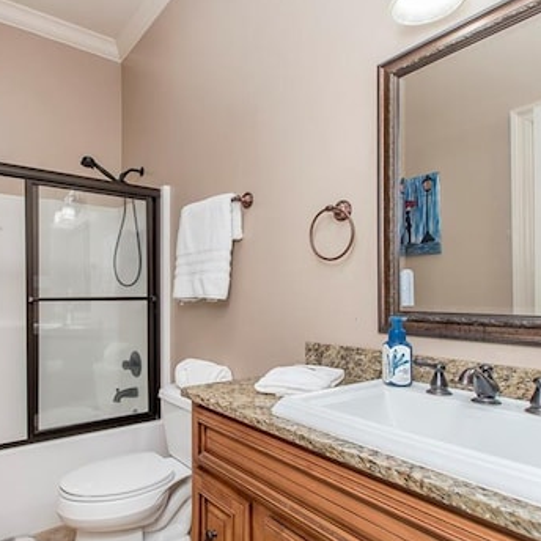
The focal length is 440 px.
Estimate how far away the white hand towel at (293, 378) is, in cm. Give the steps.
Opposite edges: (253, 386), (344, 373)
Real size ≈ 25.6 cm
Size in the image = √((344 - 253)² + (386 - 373)²) = 92 px
Distance = focal length × real size / size in the image = 440 × 25.6 / 92 = 122.4 cm
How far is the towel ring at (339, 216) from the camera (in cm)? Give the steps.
Opposite edges: (339, 200), (339, 261)
Real size ≈ 19.7 cm
Size in the image = 261 - 200 = 61 px
Distance = focal length × real size / size in the image = 440 × 19.7 / 61 = 142.1 cm
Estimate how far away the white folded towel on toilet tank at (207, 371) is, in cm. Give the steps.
Opposite edges: (174, 379), (231, 370)
Real size ≈ 25.6 cm
Size in the image = √((231 - 174)² + (379 - 370)²) = 58 px
Distance = focal length × real size / size in the image = 440 × 25.6 / 58 = 194.2 cm
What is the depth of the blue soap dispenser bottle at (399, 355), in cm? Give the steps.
Opposite edges: (398, 314), (397, 386)
Real size ≈ 19.0 cm
Size in the image = √((398 - 397)² + (386 - 314)²) = 72 px
Distance = focal length × real size / size in the image = 440 × 19.0 / 72 = 116.1 cm
